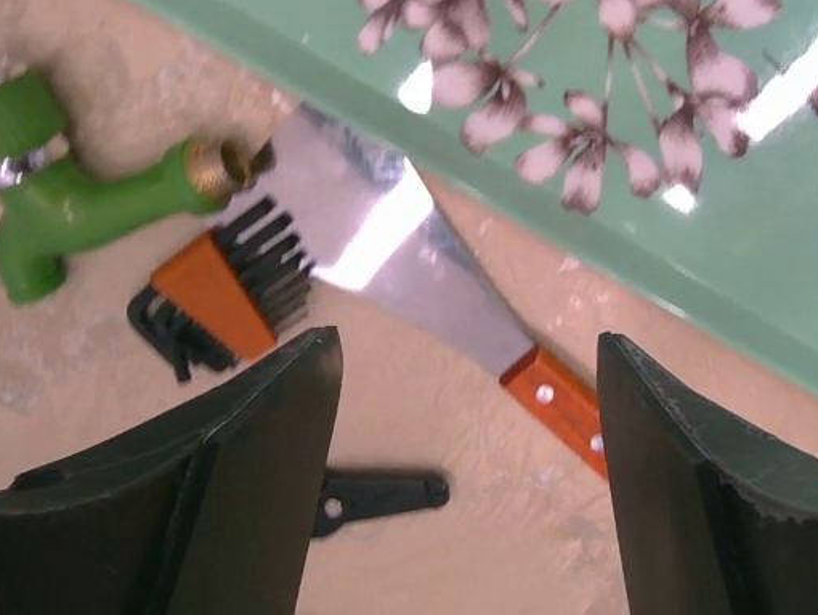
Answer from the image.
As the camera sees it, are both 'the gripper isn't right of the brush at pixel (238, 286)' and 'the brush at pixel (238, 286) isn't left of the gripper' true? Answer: no
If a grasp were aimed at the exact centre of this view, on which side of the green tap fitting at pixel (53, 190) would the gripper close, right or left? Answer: right
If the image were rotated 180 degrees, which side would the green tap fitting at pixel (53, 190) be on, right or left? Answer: right
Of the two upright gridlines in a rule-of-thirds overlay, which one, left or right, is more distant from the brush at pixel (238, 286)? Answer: right
